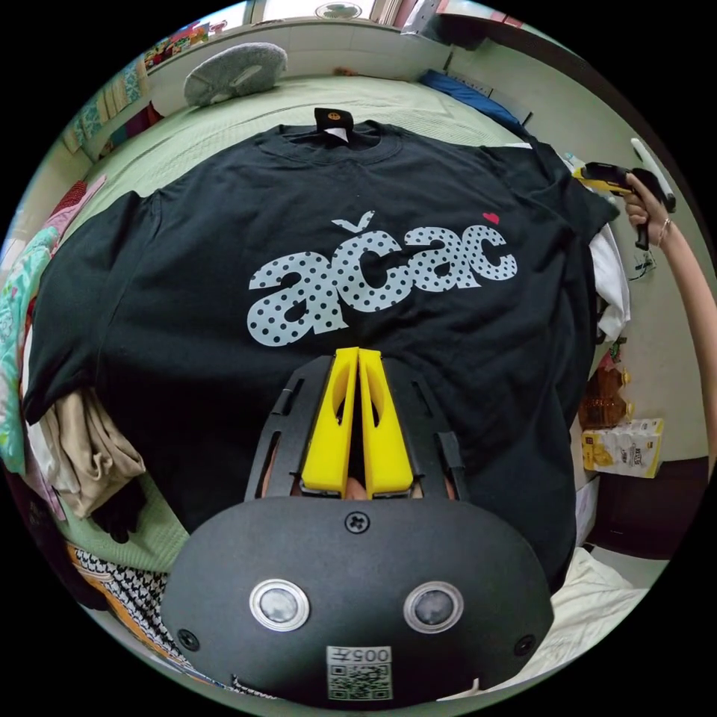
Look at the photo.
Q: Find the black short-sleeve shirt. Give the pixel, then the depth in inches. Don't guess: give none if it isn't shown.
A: column 359, row 201, 7.9 inches
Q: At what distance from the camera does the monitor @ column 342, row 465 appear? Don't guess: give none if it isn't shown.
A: none
